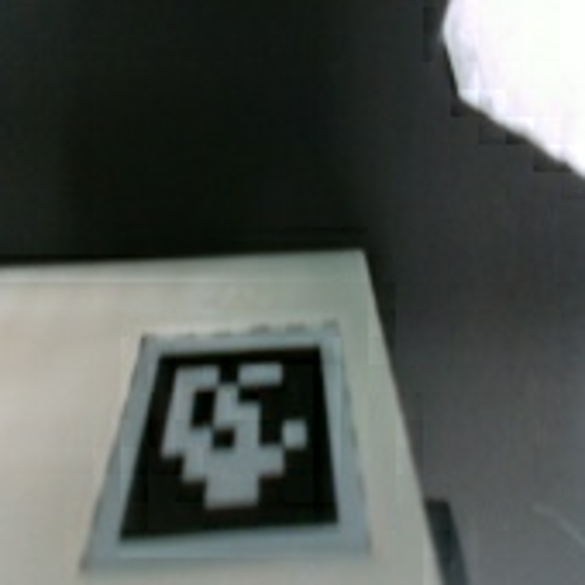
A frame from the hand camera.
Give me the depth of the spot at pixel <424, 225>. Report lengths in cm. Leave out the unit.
7.8
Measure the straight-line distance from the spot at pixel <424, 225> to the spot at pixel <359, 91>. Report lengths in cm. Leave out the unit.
1.5
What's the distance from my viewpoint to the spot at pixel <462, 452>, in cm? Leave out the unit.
9.0
